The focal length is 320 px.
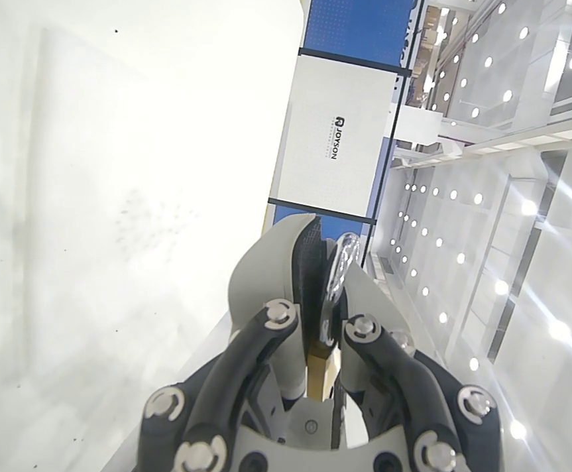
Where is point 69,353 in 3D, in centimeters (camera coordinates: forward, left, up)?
(23.9, 15.5, -8.4)

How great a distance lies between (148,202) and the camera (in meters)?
0.29

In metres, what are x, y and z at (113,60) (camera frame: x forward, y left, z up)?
(0.213, 0.109, 0.110)

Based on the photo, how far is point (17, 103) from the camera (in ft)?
0.53

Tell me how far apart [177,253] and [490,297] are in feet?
30.98

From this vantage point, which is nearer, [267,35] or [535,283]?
[267,35]

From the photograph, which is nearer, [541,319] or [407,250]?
[541,319]

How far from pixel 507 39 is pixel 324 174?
9057 mm

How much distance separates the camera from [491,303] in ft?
25.29

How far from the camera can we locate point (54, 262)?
0.21 meters

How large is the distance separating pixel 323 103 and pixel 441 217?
28.784 feet

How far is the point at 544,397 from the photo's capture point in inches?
232.96

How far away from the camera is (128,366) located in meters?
0.32

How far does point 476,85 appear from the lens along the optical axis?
358.72 inches

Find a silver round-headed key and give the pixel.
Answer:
(339, 277)

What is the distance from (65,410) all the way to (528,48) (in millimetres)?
10733

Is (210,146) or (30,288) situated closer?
(30,288)

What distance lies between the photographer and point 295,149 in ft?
10.27
